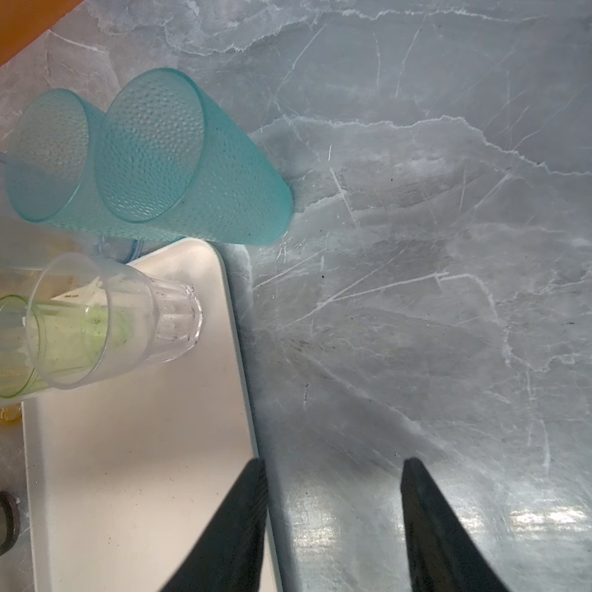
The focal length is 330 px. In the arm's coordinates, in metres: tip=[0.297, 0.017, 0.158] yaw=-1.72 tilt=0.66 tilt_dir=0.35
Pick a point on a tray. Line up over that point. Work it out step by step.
Tray: pixel (144, 462)
Where the gripper would land: (409, 385)
Offset right in the image ≈ -0.238 m
Offset up in the image ≈ -0.076 m
Image right, in the arm's axes = (cos(yaw), sin(yaw)) = (cos(-1.72), sin(-1.72)) = (-0.149, -0.989)
Image up, in the arm's axes = (-sin(yaw), cos(yaw)) = (0.989, -0.149)
Move = offset right × image right + offset up × image up = -0.238 × (-0.149, -0.989) + (-0.076) × (0.989, -0.149) = (-0.040, 0.247) m
Goal = tip + move = (0.297, 0.017) + (-0.040, 0.247) = (0.257, 0.264) m
Length of the move = √((-0.040)² + 0.247²) = 0.250 m
Lined up before moving (within 0.02 m)? 0.250 ≥ 0.02, so no
